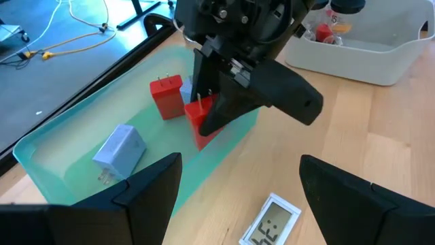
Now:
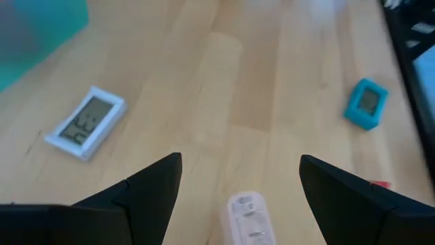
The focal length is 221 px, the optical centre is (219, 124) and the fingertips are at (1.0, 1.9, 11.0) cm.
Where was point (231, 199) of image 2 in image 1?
out of view
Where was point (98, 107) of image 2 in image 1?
[278, 214]
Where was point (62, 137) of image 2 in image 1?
[250, 241]
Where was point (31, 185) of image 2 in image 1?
out of view
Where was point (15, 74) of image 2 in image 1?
[202, 176]
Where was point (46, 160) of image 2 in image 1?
out of view
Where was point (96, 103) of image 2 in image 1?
[276, 209]
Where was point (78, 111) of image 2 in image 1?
[261, 217]
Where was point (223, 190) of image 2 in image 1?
out of view
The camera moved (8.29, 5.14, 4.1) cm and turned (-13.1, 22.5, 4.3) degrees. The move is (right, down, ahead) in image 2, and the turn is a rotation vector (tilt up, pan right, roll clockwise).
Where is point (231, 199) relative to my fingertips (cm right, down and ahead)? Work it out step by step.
Same point in image 1: out of view, so can't triangulate
Depth by eye: about 15.3 cm
Right of the camera = (x - centre x) * depth / focal length = (231 - 219) * 15.3 / 221 = 0.8 cm
Down from the camera = (y - centre y) * depth / focal length = (199 - 124) * 15.3 / 221 = 5.2 cm
Offset = (right, down, depth) - fingertips = (0.8, 5.2, 15.3) - (1.0, 1.9, 11.0) = (-0.2, 3.3, 4.3) cm
If I closed now, would that point be between the fingertips? no
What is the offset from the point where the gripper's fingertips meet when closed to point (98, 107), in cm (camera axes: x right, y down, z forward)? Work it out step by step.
Same point in image 1: (278, 214)
Lens distortion: small
Without the rotation = (278, 214) rotated by (13.1, -22.5, -4.3) degrees = (193, 156)
Disparity in x = 193 - 98 = 95 px
Pixels from centre = 193 - 219 = -26 px
Depth = (focal length * move right - pixels from centre * move ahead) / disparity = (221 * 8.29 - (-26) * 4.1) / 95 = (1832.09 - (-106.6)) / 95 = 1938.69 / 95 = 20.4 cm
Right of the camera = (x - centre x) * depth / focal length = (98 - 219) * 20.4 / 221 = -11.2 cm
Down from the camera = (y - centre y) * depth / focal length = (107 - 124) * 20.4 / 221 = -1.6 cm
Offset = (right, down, depth) - fingertips = (-11.2, -1.6, 20.4) - (1.0, 1.9, 11.0) = (-12.2, -3.5, 9.4) cm
If I closed now, would that point be between the fingertips? no
